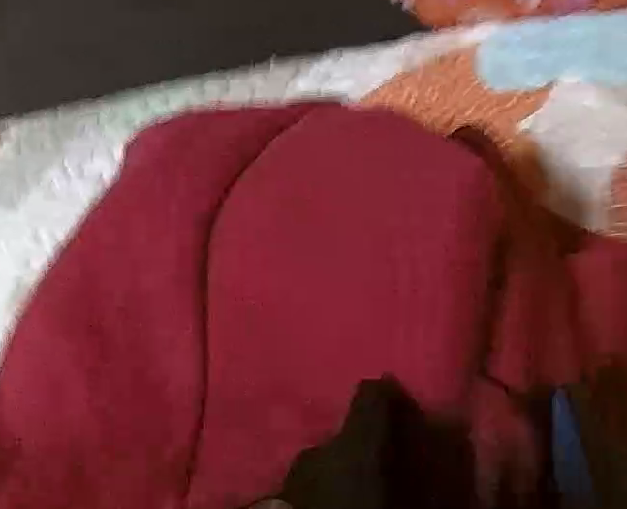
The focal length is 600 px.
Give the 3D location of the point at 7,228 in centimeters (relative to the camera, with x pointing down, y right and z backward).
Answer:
(-1.5, -19.6, -34.2)

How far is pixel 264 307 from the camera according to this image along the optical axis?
0.479 ft

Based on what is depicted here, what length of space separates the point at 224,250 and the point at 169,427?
0.158 feet

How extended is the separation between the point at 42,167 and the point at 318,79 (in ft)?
0.652

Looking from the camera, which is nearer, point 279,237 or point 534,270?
point 534,270

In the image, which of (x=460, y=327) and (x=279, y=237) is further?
(x=279, y=237)

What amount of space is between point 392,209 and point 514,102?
107mm

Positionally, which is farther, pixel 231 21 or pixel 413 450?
pixel 231 21

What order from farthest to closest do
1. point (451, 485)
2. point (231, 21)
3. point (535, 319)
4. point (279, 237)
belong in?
point (231, 21)
point (279, 237)
point (535, 319)
point (451, 485)

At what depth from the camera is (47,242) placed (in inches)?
12.26

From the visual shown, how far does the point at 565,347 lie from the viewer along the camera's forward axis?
0.404 feet

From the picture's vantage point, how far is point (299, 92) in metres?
0.285

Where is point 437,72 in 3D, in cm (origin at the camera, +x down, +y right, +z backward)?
(-8.0, 5.2, -25.1)

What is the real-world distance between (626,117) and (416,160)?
0.099 m

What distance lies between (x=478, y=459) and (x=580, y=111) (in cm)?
15.1

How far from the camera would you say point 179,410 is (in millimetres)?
144

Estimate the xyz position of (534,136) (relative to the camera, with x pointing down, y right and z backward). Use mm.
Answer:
(-44, 80, -206)

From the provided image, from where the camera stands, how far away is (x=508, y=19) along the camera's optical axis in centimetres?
25.7

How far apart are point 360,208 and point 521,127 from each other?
98 mm

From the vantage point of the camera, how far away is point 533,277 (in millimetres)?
130

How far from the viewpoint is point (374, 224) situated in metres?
0.143

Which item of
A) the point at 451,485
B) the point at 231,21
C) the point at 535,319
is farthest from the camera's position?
the point at 231,21

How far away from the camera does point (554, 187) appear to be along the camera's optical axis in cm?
19.0
